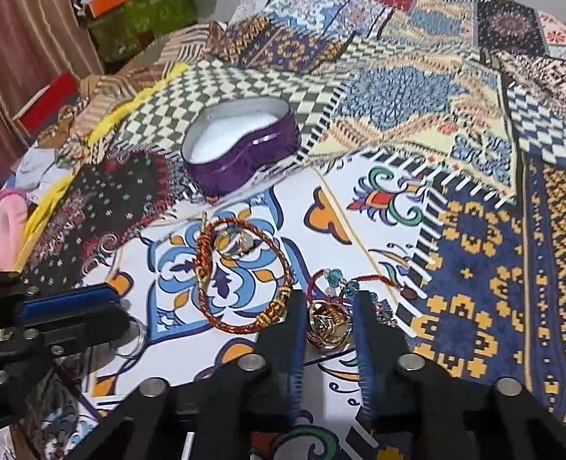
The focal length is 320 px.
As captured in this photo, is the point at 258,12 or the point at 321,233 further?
the point at 258,12

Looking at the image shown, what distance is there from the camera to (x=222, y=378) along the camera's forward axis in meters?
0.072

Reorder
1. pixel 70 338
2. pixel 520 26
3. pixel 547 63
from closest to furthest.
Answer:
pixel 70 338, pixel 547 63, pixel 520 26

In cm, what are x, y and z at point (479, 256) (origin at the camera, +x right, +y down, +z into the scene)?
(10.4, 1.5, 14.6)

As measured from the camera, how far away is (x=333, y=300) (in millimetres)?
140

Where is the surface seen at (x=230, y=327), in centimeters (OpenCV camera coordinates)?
(-2.4, 4.4, 13.9)

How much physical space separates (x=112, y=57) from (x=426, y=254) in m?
1.856

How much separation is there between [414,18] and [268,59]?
0.325 m

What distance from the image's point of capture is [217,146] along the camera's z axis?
0.845ft

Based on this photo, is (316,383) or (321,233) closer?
(316,383)

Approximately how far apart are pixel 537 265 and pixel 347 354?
0.413ft

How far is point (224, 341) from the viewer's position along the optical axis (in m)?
0.133

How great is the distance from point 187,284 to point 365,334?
0.334 feet

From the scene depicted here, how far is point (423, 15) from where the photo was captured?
1.626ft

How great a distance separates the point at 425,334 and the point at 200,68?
1.434ft

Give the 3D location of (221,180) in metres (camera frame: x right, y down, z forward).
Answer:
(-0.048, -0.038, 0.240)

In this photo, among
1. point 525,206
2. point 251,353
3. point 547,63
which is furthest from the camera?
point 547,63

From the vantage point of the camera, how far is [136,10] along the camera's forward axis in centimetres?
112.0

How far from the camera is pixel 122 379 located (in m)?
0.118

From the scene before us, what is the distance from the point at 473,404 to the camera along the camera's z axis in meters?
0.057

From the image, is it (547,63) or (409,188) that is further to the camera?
(547,63)

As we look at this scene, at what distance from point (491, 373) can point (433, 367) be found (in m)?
0.064

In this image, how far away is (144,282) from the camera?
16.4 cm
